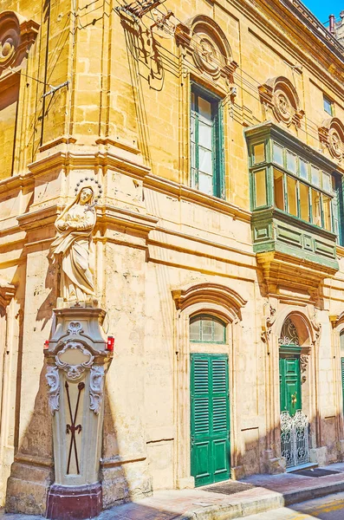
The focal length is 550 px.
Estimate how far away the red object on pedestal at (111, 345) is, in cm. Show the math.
Opposite edges: (111, 336), (109, 352)
True size ~ 23.2 cm
Size in pixels = sqrt((111 - 109)**2 + (352 - 336)**2) = 16 px
Distance = focal length * true size / size in pixels = 550 * 23.2 / 16 = 797.5 cm
